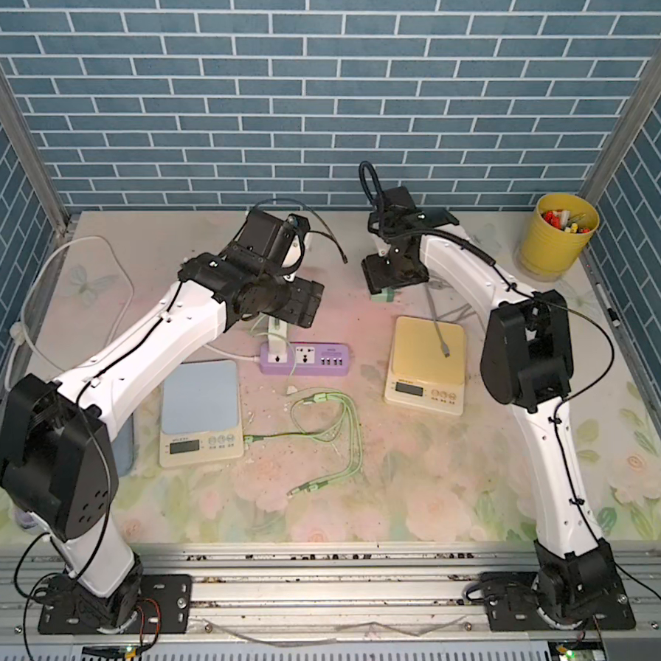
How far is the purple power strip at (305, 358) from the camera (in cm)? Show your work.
Edge pixels: (259, 358), (351, 358)
Real size ≈ 16.5 cm
Size in pixels = 351 - 259 = 92 px
Focal length ≈ 540 px
Distance = focal length · real size / size in pixels = 540 · 16.5 / 92 = 96.8 cm
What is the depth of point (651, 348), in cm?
102.9
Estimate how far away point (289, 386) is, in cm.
97.0
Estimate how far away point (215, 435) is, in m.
0.89
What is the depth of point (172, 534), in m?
0.81
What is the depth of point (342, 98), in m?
1.04
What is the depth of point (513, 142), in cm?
111.5
